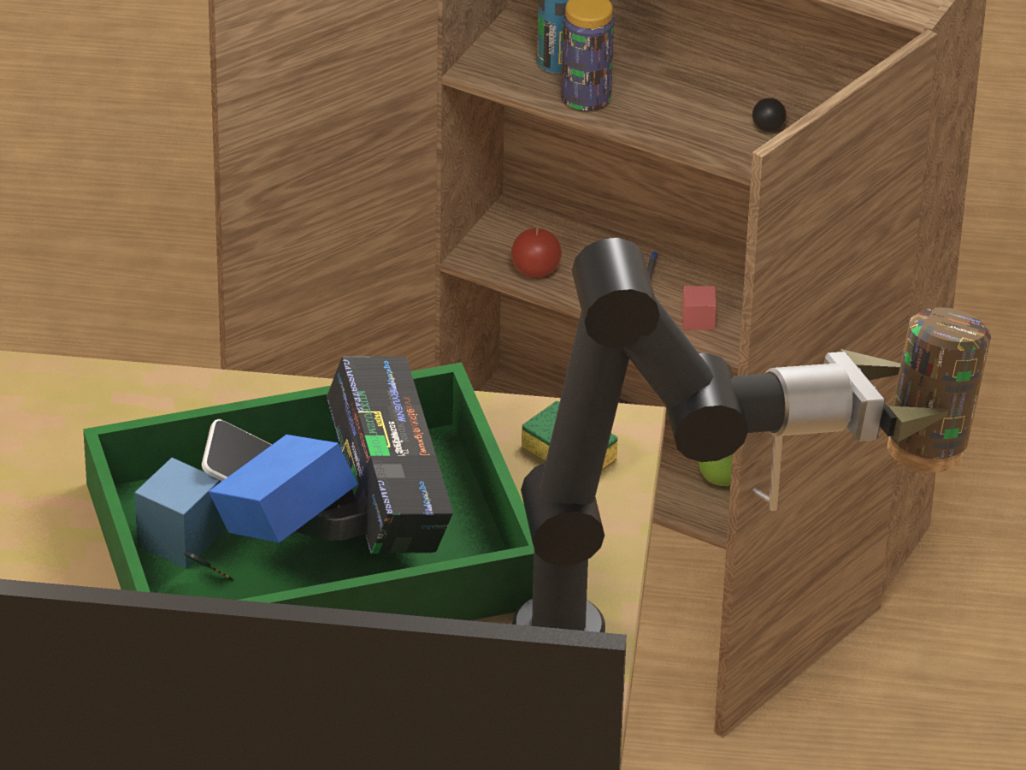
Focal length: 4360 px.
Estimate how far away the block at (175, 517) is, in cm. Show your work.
Real span ≈ 9.5 cm
Edges: (158, 555), (198, 470)
Apparent span = sqrt((198 - 158)^2 + (555 - 470)^2) = 94 px
Depth = focal length * real span / apparent span = 4360 * 9.5 / 94 = 440.6 cm
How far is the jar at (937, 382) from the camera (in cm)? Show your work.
Real span ≈ 15.7 cm
Edges: (919, 469), (954, 309)
Apparent span = sqrt((954 - 919)^2 + (469 - 309)^2) = 164 px
Depth = focal length * real span / apparent span = 4360 * 15.7 / 164 = 417.4 cm
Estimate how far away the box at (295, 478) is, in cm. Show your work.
Real span ≈ 14.4 cm
Edges: (226, 529), (340, 446)
Apparent span = sqrt((340 - 226)^2 + (529 - 446)^2) = 141 px
Depth = focal length * real span / apparent span = 4360 * 14.4 / 141 = 445.3 cm
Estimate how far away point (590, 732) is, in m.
3.903
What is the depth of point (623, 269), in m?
3.997
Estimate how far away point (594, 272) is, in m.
4.003
